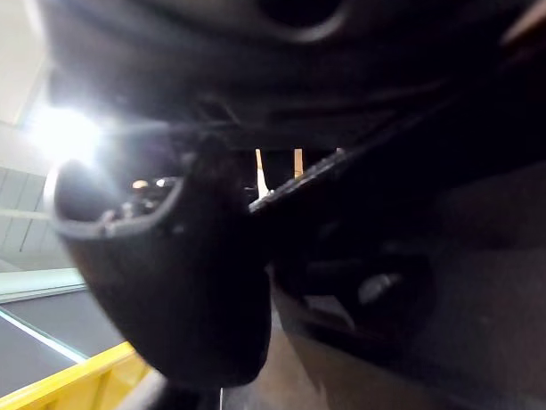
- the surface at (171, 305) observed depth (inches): 2.6
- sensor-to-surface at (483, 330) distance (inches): 2.7
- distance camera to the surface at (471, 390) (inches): 2.6
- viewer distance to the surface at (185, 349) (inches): 2.6
